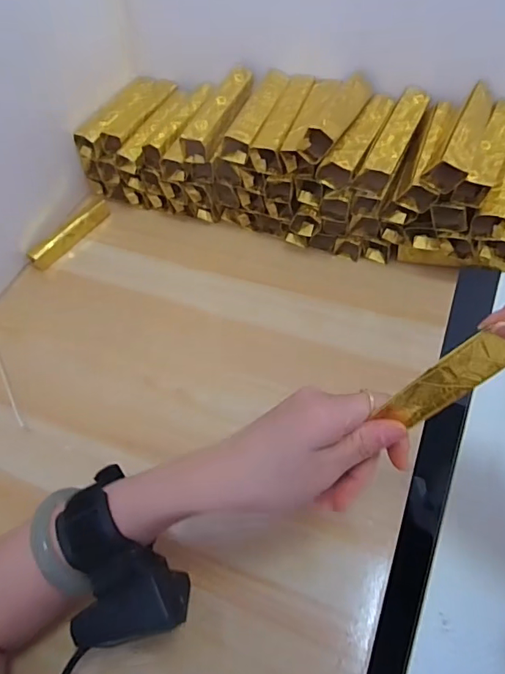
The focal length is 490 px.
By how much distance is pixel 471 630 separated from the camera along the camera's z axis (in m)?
0.325

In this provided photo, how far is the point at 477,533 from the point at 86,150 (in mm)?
554

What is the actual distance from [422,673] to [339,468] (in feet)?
0.531

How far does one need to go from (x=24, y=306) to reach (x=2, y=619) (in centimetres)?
31.8

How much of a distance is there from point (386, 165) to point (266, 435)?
0.961ft

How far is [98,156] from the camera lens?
575 mm

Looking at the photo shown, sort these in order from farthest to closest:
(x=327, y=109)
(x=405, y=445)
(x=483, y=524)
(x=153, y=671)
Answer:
(x=327, y=109), (x=483, y=524), (x=153, y=671), (x=405, y=445)

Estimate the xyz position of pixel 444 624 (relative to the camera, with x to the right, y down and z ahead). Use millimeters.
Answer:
(128, 192, 327)

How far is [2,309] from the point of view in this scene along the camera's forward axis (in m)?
0.526

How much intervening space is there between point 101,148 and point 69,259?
0.436 ft

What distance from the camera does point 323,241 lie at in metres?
0.544

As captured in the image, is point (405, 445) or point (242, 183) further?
point (242, 183)

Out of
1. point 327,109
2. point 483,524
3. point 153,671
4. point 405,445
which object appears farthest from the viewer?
point 327,109

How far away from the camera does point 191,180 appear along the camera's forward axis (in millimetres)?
541

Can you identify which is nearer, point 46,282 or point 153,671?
point 153,671

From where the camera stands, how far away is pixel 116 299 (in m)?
0.530

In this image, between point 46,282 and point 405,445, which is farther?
point 46,282

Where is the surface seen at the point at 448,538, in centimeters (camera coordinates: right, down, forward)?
(14.2, 14.6, 35.6)

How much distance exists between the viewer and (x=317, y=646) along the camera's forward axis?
0.332 meters

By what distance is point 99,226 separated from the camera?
0.600 metres

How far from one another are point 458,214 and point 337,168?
4.82 inches

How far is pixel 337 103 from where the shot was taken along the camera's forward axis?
0.461 meters

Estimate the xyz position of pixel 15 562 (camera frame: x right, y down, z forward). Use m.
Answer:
(-0.158, 0.151, 0.327)
